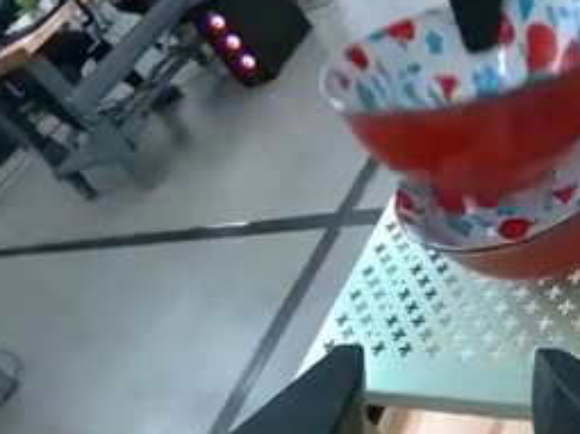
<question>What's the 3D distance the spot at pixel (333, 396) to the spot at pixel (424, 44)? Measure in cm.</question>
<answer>My estimate is 26.3 cm.</answer>
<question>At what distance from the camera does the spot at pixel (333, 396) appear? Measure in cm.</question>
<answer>It's roughly 8.5 cm from the lens.</answer>
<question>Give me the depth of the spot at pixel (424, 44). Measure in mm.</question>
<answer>The spot at pixel (424, 44) sits about 324 mm away.</answer>
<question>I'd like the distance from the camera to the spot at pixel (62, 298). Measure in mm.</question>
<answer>I'd estimate 3304 mm.</answer>
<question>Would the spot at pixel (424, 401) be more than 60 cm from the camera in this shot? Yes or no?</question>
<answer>No.</answer>
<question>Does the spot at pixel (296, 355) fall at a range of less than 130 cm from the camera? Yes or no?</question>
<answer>No.</answer>
